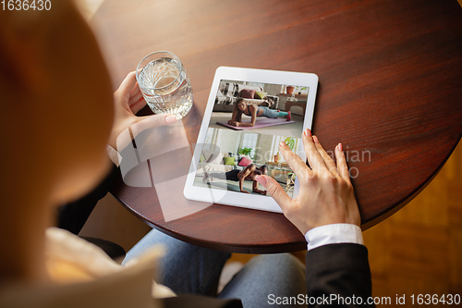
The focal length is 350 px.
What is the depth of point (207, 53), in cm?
69.4
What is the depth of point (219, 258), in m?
0.770
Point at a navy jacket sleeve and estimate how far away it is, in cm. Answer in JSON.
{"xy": [339, 276], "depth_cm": 48.8}
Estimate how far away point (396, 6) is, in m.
0.692
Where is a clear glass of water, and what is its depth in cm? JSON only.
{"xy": [164, 84], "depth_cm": 60.4}
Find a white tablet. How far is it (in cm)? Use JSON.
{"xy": [250, 135], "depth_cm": 59.5}
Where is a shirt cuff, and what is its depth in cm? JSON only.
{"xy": [334, 235], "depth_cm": 50.7}
